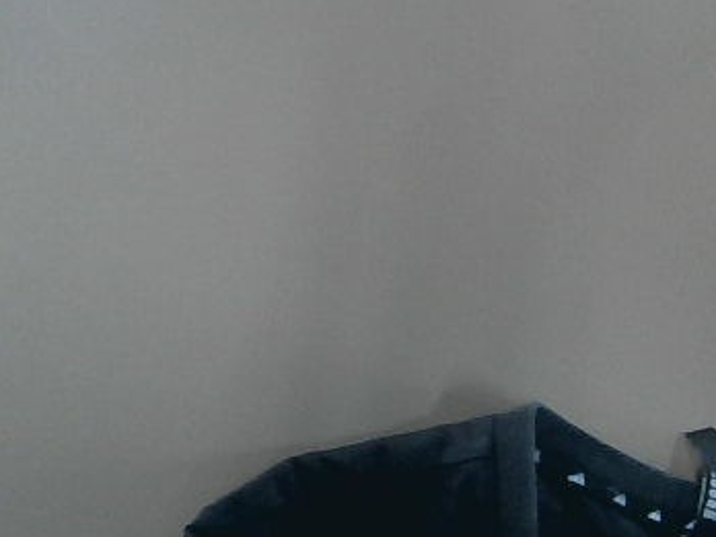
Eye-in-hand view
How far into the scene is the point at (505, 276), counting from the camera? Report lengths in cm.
35.2
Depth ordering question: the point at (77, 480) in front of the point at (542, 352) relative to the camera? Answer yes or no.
Yes.
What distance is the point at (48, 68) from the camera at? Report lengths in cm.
30.7
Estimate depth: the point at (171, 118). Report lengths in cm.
31.9
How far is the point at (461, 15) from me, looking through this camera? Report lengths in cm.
38.3
